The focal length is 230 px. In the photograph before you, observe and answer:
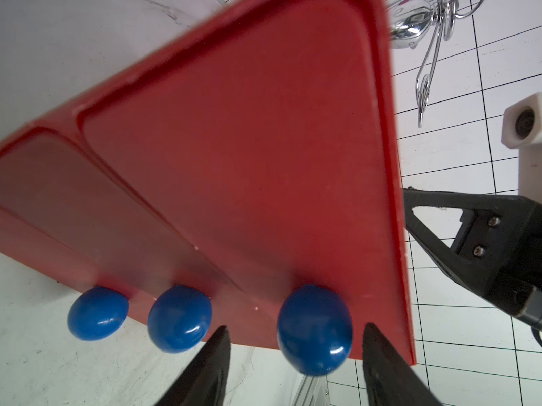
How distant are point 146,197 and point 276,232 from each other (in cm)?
4.2

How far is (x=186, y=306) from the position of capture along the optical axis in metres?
0.118

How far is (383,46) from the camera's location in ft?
0.116

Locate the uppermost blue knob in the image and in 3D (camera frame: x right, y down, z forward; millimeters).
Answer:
[315,316], at (16, 39, 82)

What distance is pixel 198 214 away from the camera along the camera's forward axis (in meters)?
0.075

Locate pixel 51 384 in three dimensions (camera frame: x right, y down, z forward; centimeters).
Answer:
(-14.6, 11.3, 16.3)

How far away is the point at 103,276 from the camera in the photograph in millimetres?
141

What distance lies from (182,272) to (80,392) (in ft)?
0.493

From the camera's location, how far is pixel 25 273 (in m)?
0.159

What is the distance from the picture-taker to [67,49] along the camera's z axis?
0.194 meters

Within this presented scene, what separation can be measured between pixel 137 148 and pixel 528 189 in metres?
0.248

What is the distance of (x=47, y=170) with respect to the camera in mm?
72

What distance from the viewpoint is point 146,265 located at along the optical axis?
11.4cm

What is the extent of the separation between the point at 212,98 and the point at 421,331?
646mm

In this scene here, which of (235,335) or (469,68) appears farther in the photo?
(469,68)

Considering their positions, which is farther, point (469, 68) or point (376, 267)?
point (469, 68)

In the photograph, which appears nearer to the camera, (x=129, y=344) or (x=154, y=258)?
(x=154, y=258)

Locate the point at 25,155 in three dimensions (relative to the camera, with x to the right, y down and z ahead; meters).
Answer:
(-0.068, -0.012, 0.069)
